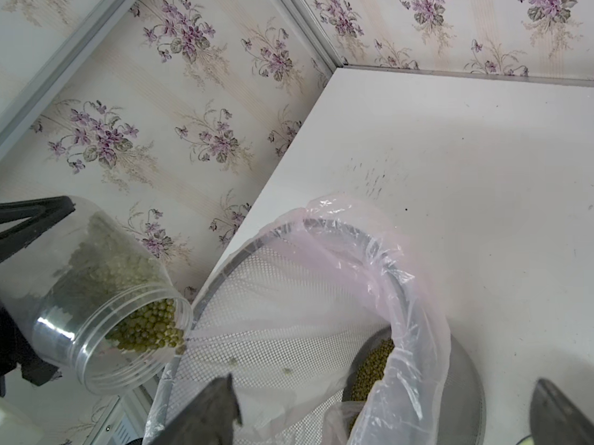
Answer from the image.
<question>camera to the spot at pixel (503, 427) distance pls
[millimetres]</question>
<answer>About 381mm.</answer>
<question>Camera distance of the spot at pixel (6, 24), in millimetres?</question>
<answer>About 578mm.</answer>
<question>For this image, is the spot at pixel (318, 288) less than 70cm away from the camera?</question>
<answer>Yes.</answer>
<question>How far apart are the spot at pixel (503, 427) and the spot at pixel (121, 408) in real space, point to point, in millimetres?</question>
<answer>About 709mm.</answer>
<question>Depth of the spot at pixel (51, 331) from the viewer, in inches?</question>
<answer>About 9in.</answer>
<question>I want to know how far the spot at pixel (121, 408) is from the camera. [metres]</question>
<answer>About 0.81m.</answer>
